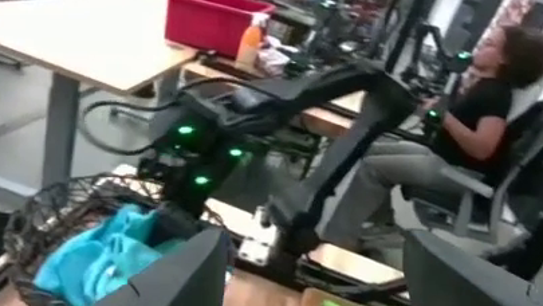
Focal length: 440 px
Point to the person. Write 'none' for anything that's not in the picture.
x=479, y=105

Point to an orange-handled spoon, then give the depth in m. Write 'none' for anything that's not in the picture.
none

